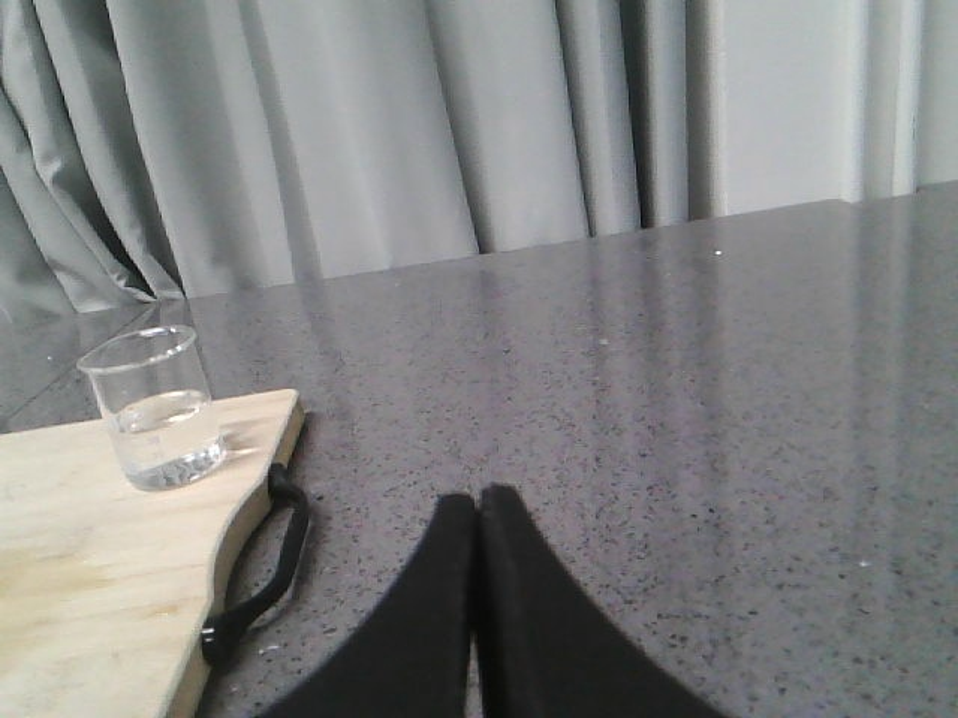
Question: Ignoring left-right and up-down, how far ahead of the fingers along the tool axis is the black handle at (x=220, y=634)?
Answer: 9.3 cm

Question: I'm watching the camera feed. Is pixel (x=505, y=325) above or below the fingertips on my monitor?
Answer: above

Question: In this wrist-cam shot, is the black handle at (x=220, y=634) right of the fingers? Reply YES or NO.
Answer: NO

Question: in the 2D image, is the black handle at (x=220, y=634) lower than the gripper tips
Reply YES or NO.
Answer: YES

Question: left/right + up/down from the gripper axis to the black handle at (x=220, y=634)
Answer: left by 8.5 cm / down by 10.1 cm

